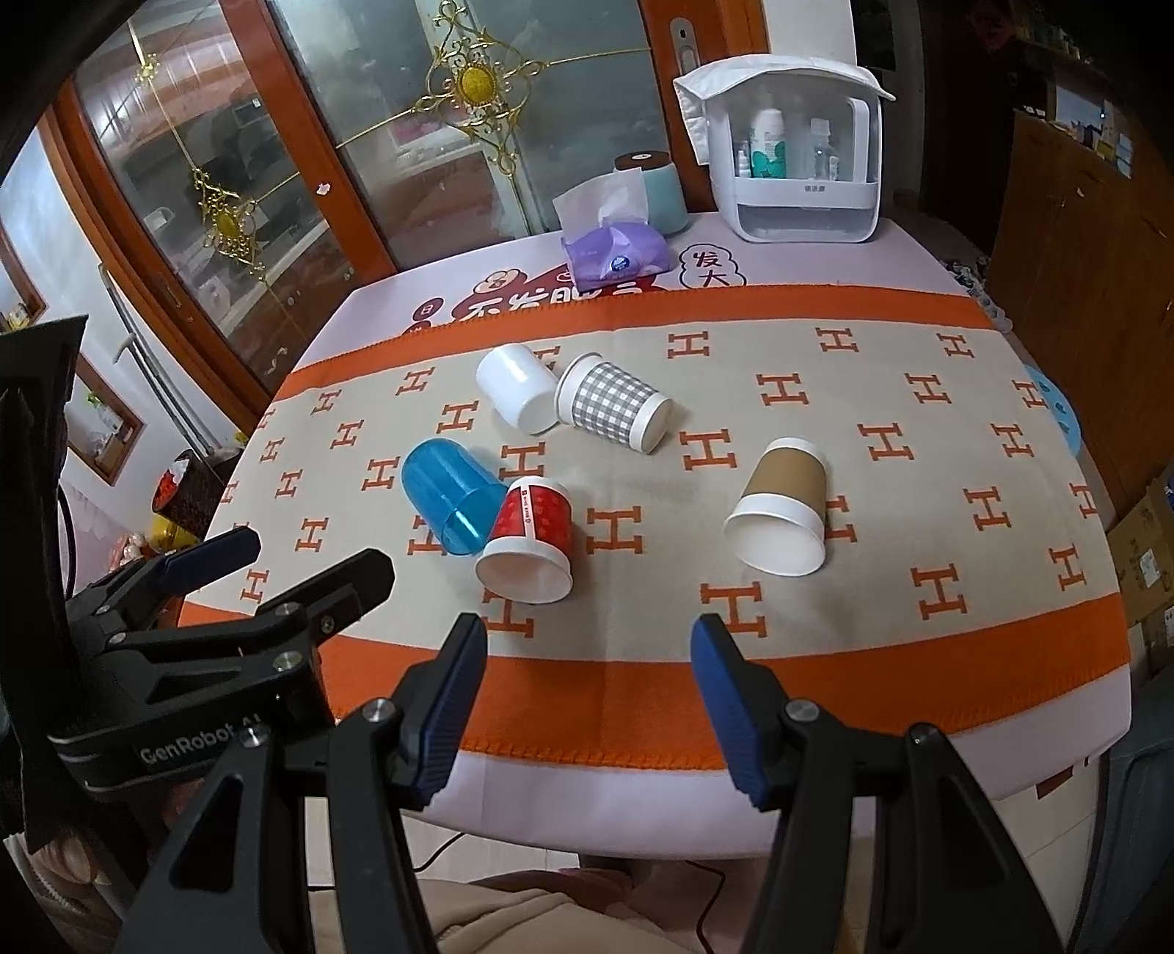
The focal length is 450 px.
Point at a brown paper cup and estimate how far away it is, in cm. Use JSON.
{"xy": [772, 548], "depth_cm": 29.9}
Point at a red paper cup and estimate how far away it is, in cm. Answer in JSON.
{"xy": [523, 561], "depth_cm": 30.0}
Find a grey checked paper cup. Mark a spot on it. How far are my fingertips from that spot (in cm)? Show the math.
Where the fingertips would meet: pixel (592, 628), depth: about 12.9 cm
Grey checked paper cup: pixel (601, 398), depth: about 35.8 cm
Forward = object depth - fingertip depth = 35.8 - 12.9 = 22.9 cm
Right of the fingertips: about 0.9 cm
Down from the fingertips: about -12.3 cm
Total distance = sqrt(forward^2 + right^2 + down^2) = sqrt(22.9^2 + 0.9^2 + (-12.3)^2) = 26.0 cm
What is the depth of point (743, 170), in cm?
46.3
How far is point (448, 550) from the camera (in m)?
0.35
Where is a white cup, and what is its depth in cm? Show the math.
Location: (519, 385)
Edge pixels: (498, 412), (545, 365)
Span in pixels = sqrt((545 - 498)^2 + (412 - 365)^2) = 66 px
Physical span: about 6.2 cm
Depth = focal length * physical span / span in pixels = 450 * 6.2 / 66 = 42.3 cm
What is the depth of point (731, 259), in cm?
53.8
